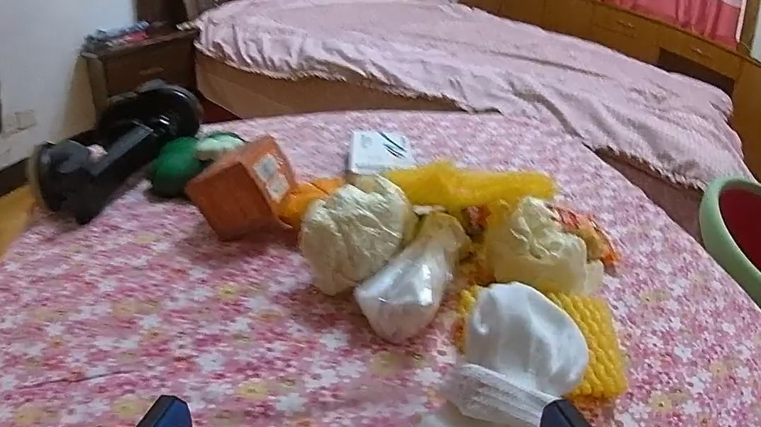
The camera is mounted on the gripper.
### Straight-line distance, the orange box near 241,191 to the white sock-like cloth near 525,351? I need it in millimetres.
179 mm

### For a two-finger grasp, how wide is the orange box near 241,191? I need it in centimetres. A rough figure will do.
6 cm

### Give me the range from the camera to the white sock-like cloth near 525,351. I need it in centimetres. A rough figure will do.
15 cm

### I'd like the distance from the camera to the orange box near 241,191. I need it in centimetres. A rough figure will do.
24 cm

